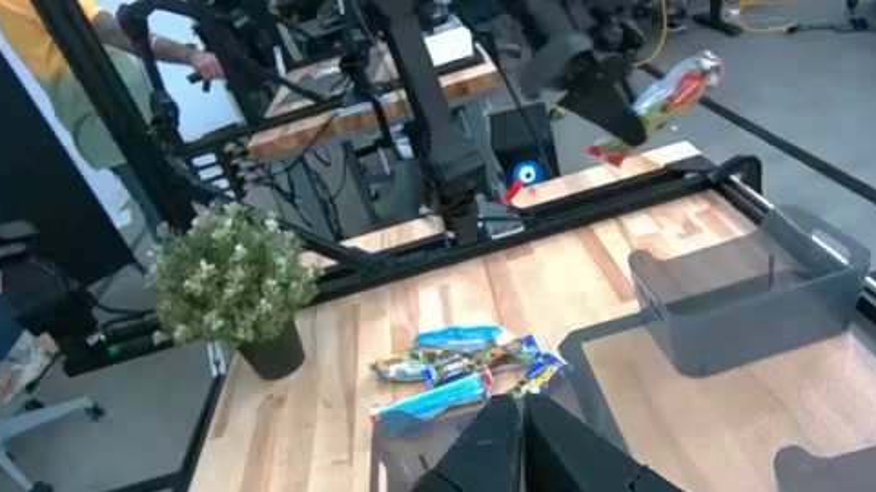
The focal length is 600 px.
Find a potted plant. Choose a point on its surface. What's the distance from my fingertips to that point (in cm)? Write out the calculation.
Where the fingertips would meet: at (530, 423), depth ≈ 10.9 cm
Potted plant: at (232, 281), depth ≈ 62.6 cm
Ahead = object depth − fingertip depth = 62.6 − 10.9 = 51.7 cm
Right of the fingertips ≈ -26.5 cm
Down from the fingertips ≈ -6.2 cm
Straight-line distance = √(ahead² + right² + down²) = √(51.7² + (-26.5)² + (-6.2)²) = 58.4 cm
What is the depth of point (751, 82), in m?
3.391
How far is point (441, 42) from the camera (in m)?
1.941
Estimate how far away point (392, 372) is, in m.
0.680
